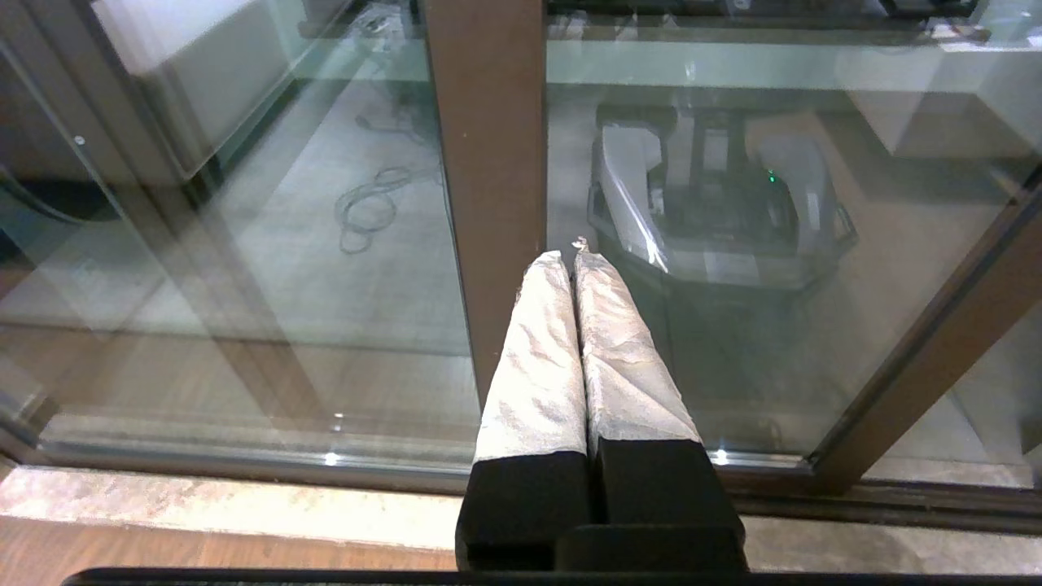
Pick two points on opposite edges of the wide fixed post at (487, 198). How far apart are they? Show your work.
True span ≈ 9.2 cm
Endpoints: (450, 203), (546, 192)
Apparent span = √((546 − 450)² + (203 − 192)²) = 97 px
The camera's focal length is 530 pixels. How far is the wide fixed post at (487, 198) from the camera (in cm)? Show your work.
Depth = focal length × true span / apparent span = 530 × 9.2 / 97 = 50.3 cm
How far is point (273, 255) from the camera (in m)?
0.652
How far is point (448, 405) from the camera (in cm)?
88.5
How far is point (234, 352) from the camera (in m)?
0.822
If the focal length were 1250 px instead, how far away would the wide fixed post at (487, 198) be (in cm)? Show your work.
Depth = focal length × true span / apparent span = 1250 × 9.2 / 97 = 118.6 cm
